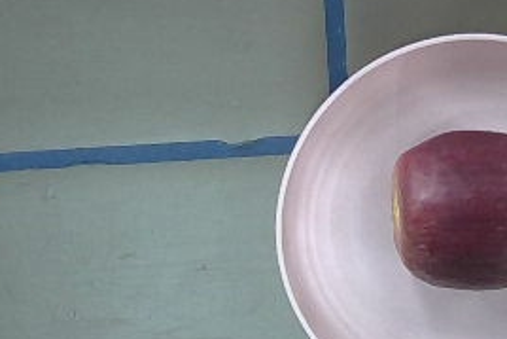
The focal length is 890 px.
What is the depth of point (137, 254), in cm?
47.9
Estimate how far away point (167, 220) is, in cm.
47.5
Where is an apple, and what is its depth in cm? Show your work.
Pixel: (470, 203)
Endpoints: (470, 131), (470, 288)
Size in pixels = 288 − 131 = 157 px
Actual size ≈ 7.2 cm
Distance from the camera = focal length × actual size ÷ size in pixels = 890 × 7.2 ÷ 157 = 40.8 cm
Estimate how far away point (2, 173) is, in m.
0.470
